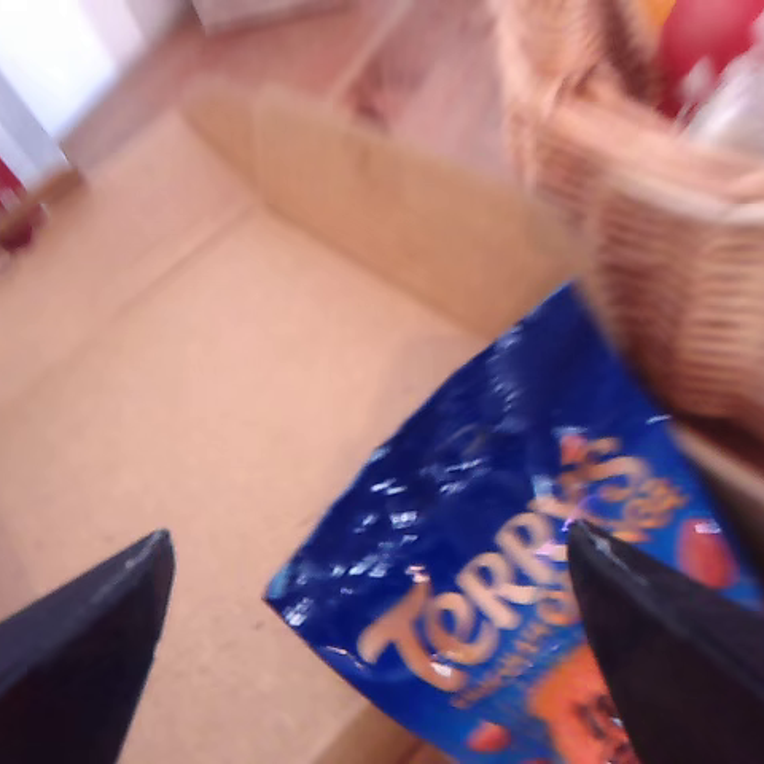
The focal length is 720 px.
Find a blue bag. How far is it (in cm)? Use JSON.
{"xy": [510, 524], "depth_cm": 18.5}
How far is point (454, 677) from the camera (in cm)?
18.1
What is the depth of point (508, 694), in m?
0.18
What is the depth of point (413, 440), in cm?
18.5
